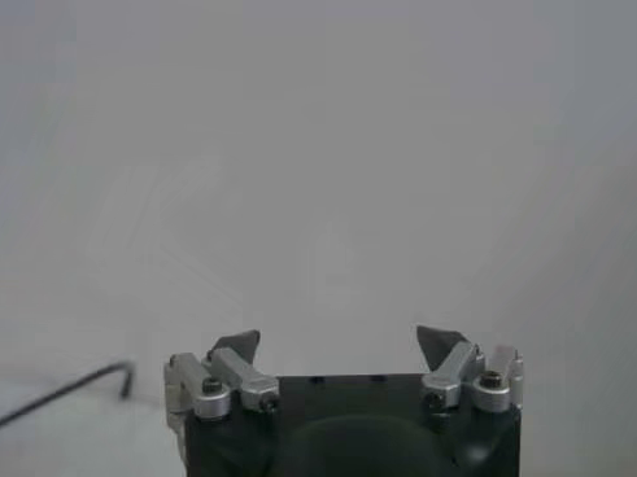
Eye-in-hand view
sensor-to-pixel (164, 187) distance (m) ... 0.44
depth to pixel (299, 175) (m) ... 0.41
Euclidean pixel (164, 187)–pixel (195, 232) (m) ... 0.05
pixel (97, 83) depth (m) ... 0.43
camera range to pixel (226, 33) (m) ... 0.40
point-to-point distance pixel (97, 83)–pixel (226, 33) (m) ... 0.14
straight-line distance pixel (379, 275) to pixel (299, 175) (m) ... 0.12
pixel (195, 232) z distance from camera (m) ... 0.44
